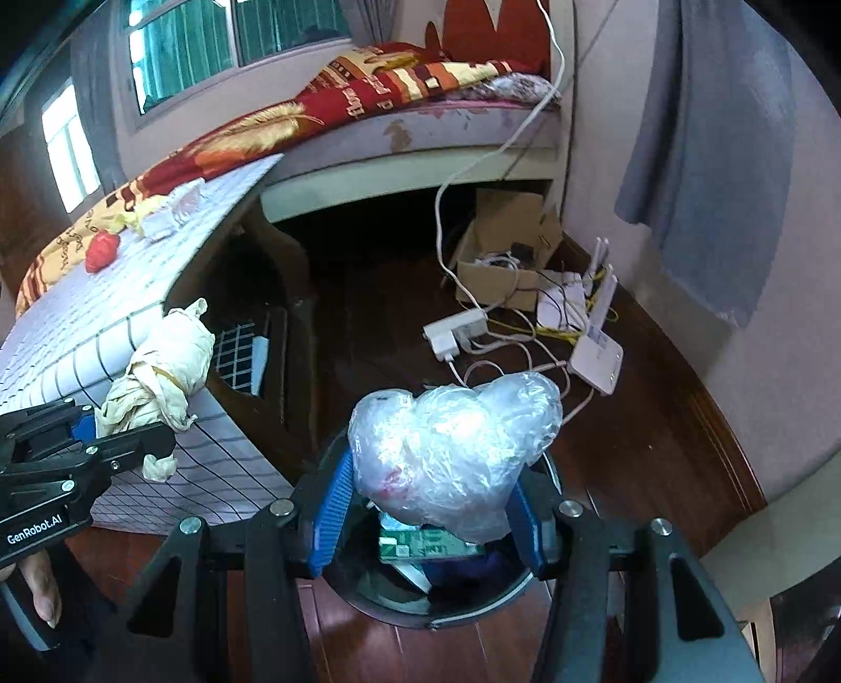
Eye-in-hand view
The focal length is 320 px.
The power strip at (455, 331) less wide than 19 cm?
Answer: Yep.
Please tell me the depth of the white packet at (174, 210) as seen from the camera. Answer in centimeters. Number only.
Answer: 26
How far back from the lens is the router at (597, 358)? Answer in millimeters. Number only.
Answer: 604
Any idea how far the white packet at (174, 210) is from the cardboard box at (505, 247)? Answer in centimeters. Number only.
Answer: 85
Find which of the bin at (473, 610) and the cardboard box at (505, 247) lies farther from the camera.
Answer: cardboard box
